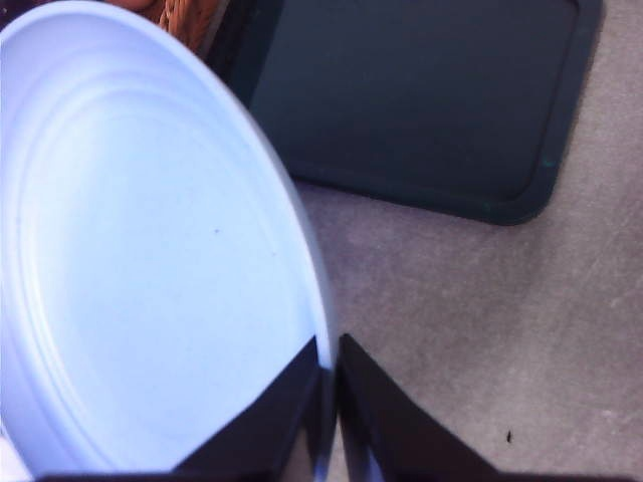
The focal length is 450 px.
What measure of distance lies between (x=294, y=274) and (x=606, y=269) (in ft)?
0.631

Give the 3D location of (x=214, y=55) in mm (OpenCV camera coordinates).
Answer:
(-92, -147, 364)

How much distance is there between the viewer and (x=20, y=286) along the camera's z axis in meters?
0.199

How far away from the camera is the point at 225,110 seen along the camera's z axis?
0.358 ft

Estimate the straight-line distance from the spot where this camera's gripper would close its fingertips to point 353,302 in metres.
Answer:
0.157

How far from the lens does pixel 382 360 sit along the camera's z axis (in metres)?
0.265

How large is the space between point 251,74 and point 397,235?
0.177 meters

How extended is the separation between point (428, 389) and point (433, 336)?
0.094ft

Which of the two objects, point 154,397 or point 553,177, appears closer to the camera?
point 154,397

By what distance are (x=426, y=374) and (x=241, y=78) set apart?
25.7 cm

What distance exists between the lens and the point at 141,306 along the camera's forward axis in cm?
17.2

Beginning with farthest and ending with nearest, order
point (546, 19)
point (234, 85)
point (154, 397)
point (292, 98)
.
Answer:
point (234, 85), point (292, 98), point (546, 19), point (154, 397)

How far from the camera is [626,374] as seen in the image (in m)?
0.226

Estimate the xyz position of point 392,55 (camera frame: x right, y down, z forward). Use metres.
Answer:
(0.044, -0.128, 0.315)

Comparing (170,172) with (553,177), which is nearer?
(170,172)

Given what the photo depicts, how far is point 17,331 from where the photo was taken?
0.198m

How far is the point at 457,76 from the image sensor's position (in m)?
0.295

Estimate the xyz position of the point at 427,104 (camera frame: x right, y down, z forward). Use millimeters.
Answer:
(64, -88, 297)

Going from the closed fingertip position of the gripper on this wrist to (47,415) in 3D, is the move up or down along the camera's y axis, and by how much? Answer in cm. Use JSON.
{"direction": "down", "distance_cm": 4.5}

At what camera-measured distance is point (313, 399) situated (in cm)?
9.1

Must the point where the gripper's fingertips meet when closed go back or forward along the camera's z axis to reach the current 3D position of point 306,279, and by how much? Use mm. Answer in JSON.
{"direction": "back", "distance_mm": 24}

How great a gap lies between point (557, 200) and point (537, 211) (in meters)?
0.015

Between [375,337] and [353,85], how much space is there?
0.573 feet

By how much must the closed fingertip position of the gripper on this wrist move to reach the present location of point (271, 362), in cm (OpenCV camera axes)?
(-1.9, 0.8, 1.5)

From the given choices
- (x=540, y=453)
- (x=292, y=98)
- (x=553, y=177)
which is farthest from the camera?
(x=292, y=98)

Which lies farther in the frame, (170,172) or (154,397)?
(154,397)

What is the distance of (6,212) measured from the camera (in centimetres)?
19.3
